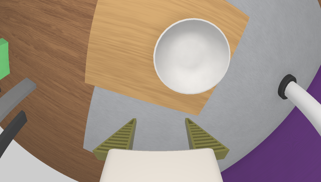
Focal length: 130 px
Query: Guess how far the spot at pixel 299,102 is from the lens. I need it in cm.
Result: About 21.7cm.
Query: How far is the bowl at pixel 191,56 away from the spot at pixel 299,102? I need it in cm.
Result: About 35.8cm.
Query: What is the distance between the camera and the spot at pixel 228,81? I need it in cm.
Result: About 29.9cm.
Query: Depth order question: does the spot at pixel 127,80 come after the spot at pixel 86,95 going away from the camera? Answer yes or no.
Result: No.
